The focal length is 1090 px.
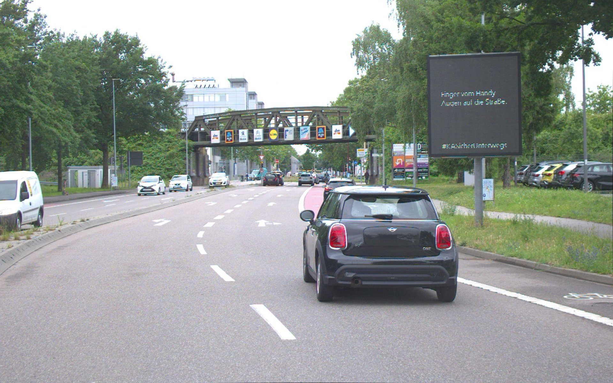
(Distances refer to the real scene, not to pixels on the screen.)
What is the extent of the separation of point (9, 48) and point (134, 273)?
175ft

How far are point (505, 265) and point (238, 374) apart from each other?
12.0 m

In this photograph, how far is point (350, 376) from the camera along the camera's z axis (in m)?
8.44

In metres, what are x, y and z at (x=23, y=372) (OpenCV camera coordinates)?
(-2.17, 1.42, 8.45)

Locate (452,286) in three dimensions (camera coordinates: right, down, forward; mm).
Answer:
(1670, 1106, 12331)

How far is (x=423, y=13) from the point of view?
64539 mm

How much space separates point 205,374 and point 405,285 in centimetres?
425

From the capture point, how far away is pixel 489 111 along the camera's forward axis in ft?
94.6

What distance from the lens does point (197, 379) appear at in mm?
8313

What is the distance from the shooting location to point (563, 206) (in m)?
39.3

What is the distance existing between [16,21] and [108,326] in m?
69.0

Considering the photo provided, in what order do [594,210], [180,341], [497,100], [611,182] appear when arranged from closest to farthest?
1. [180,341]
2. [497,100]
3. [594,210]
4. [611,182]

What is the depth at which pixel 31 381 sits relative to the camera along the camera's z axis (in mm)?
8201

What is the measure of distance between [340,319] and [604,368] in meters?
3.57

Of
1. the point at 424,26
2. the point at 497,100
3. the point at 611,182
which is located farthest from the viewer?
the point at 424,26

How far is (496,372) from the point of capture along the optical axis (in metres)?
8.73

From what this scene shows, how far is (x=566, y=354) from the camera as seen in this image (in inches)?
378

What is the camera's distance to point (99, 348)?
976 cm

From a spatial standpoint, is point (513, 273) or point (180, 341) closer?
point (180, 341)

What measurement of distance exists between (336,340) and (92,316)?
316 cm

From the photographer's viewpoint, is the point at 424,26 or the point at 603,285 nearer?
the point at 603,285

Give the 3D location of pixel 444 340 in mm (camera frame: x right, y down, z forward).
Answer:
(1327, 1437, 10361)

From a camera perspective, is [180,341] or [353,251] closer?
[180,341]
